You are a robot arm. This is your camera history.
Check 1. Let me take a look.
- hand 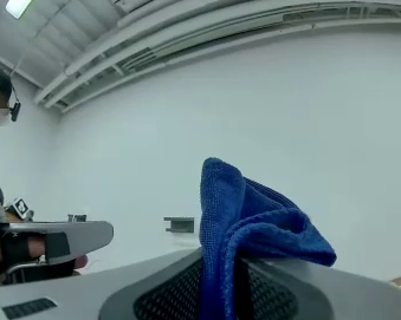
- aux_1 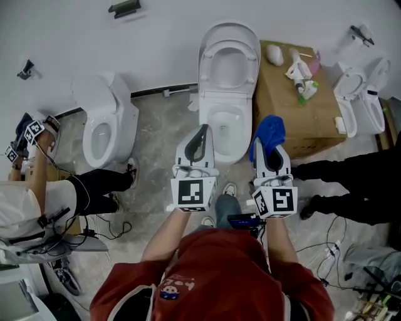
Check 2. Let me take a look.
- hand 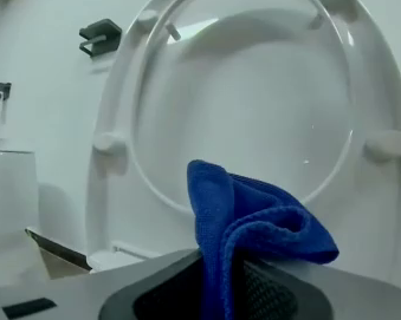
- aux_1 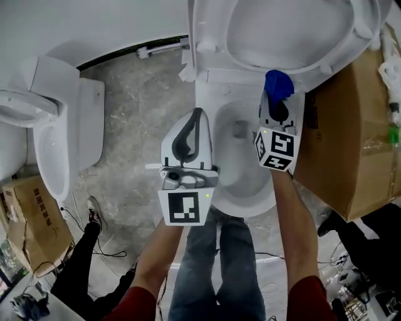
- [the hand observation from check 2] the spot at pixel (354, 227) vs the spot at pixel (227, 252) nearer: The spot at pixel (227, 252).
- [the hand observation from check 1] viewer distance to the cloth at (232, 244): 0.09m.
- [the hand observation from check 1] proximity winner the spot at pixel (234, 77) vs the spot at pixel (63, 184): The spot at pixel (234, 77).
